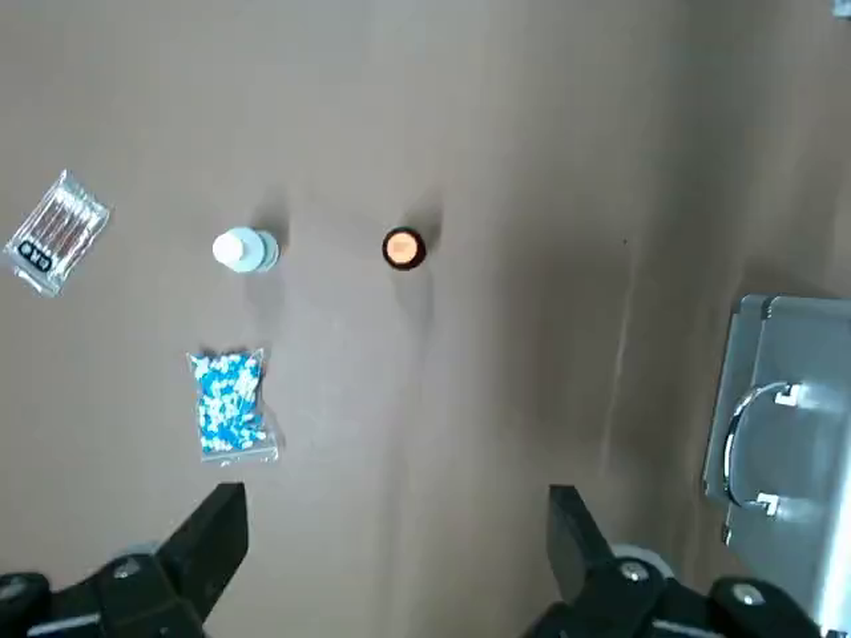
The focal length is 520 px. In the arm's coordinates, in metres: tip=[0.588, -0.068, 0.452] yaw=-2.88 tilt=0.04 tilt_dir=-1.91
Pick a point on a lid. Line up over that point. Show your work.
Lid: at (786, 439)
Where the gripper would land: (418, 334)
Gap right in the image ≈ 0.309 m
Gap up in the image ≈ -0.069 m
Image right, in the arm's axes = (cos(yaw), sin(yaw)) = (cos(-2.88), sin(-2.88)) = (-0.966, -0.259)
Image up, in the arm's axes = (-sin(yaw), cos(yaw)) = (0.259, -0.966)
Move = gap right × image right + gap up × image up = 0.309 × (-0.966, -0.259) + (-0.069) × (0.259, -0.966) = (-0.316, -0.013) m
New position = tip + move = (0.588, -0.068) + (-0.316, -0.013) = (0.272, -0.081) m
Distance to move = √((-0.316)² + (-0.013)²) = 0.316 m
Lined up to begin with (within 0.02 m)? 0.316 ≥ 0.02, so no
